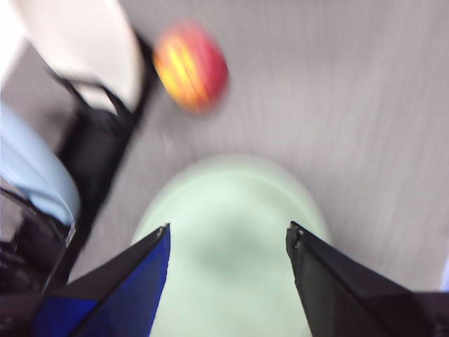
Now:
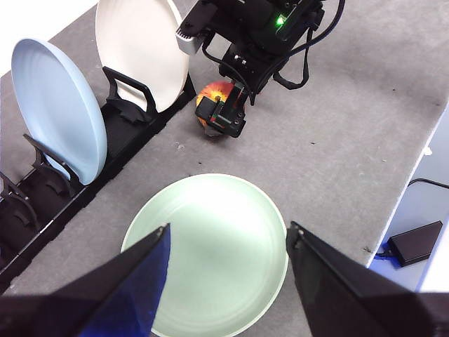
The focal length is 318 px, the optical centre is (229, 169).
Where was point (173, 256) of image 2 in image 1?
[190, 285]
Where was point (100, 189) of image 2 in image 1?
[94, 221]
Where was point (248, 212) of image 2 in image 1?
[265, 204]
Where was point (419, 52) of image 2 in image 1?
out of view
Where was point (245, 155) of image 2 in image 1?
[245, 128]
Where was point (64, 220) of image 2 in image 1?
[65, 270]
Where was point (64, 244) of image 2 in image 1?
hidden
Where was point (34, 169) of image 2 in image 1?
[23, 218]
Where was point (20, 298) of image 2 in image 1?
on the gripper
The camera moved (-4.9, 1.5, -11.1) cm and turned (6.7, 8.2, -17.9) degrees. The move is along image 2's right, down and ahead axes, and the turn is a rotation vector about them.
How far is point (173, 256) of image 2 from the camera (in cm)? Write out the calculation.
Match in image 1: (190, 285)
Lens distortion: small
Without the rotation = (190, 285) rotated by (-6.7, -8.2, 17.9) degrees = (97, 307)
Parallax in x = 97 − 173 = -76 px
Pixels from centre = 97 − 229 = -132 px
Depth = (focal length × move right − pixels from centre × move ahead) ÷ parallax = (318 × (-4.9) − (-132) × (-11.1)) ÷ (-76) = (-1558.2 − 1465.2) ÷ (-76) = -3023.4 ÷ (-76) = 39.8 cm
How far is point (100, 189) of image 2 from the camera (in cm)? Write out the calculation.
Match in image 1: (94, 221)
Lens distortion: small
Without the rotation = (94, 221) rotated by (-6.7, -8.2, 17.9) degrees = (17, 209)
Parallax in x = 17 − 100 = -83 px
Pixels from centre = 17 − 229 = -212 px
Depth = (focal length × move right − pixels from centre × move ahead) ÷ parallax = (318 × (-4.9) − (-212) × (-11.1)) ÷ (-83) = (-1558.2 − 2353.2) ÷ (-83) = -3911.4 ÷ (-83) = 47.1 cm
